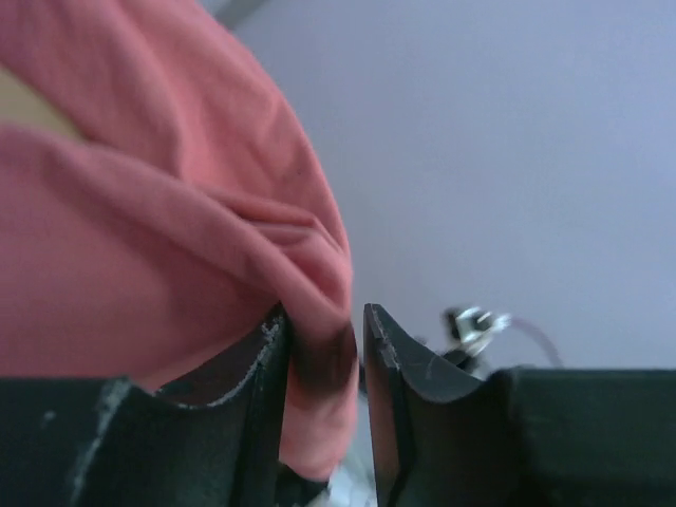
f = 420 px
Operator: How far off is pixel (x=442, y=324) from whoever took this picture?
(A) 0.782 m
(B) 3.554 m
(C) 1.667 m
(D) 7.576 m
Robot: A
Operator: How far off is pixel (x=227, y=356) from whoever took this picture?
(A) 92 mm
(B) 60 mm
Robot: A
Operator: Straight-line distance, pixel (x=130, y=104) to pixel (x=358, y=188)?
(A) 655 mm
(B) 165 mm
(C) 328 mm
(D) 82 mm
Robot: A
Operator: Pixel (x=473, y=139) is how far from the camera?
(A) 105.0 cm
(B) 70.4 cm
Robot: B
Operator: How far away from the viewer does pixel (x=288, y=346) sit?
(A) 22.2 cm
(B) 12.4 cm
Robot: B
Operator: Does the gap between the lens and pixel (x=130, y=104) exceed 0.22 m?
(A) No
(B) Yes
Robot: A
